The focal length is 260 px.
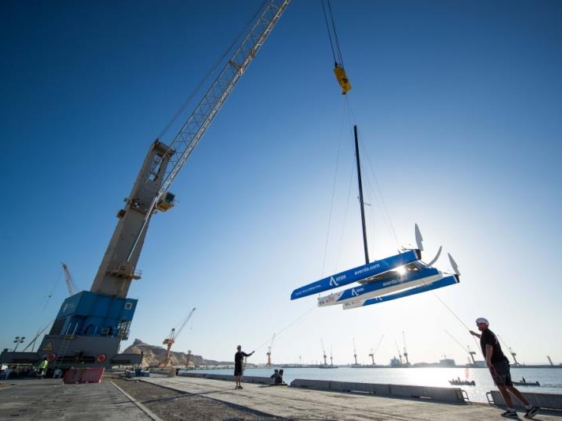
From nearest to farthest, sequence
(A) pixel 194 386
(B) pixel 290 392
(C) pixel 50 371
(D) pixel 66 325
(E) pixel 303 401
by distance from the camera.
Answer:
(E) pixel 303 401
(B) pixel 290 392
(A) pixel 194 386
(C) pixel 50 371
(D) pixel 66 325

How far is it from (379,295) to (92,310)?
3703 cm

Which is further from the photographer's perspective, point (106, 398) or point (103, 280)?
point (103, 280)

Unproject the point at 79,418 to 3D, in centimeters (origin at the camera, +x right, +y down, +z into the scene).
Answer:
(-438, 452, 572)

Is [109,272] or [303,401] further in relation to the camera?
[109,272]

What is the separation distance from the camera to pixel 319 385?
500 inches

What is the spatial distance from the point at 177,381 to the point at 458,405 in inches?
625

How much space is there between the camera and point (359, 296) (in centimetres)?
1502

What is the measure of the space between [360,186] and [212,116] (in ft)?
119

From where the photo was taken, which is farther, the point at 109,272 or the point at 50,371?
the point at 109,272

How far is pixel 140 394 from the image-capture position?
10.5 meters

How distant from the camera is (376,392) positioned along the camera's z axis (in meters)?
10.3

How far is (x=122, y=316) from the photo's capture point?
37.0 m

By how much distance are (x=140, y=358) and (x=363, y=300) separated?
114 feet

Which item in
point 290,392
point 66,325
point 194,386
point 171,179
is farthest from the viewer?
point 171,179

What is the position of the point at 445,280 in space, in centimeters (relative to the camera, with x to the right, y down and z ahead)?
(804, 343, 1273)

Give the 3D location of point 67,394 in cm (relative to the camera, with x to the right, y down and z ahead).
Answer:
(-848, 732, 1046)

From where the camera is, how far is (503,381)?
239 inches

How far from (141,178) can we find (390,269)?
4346cm

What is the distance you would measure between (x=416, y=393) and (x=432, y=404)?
1584 mm

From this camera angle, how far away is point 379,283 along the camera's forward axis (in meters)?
14.2

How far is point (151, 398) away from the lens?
361 inches

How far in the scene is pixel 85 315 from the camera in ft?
111
